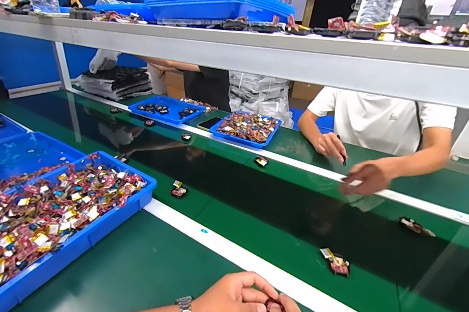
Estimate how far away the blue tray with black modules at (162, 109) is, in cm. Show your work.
Opposite edges: (128, 107), (205, 110)
Actual size ≈ 40.9 cm
Size in pixels = √((205 − 128)² + (110 − 107)²) = 77 px
Focal length ≈ 230 px
Distance = focal length × actual size ÷ size in pixels = 230 × 40.9 ÷ 77 = 122.2 cm
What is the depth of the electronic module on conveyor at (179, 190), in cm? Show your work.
Opposite edges: (182, 182), (175, 197)
Actual size ≈ 4.8 cm
Size in pixels = √((182 − 175)² + (197 − 182)²) = 17 px
Distance = focal length × actual size ÷ size in pixels = 230 × 4.8 ÷ 17 = 64.9 cm
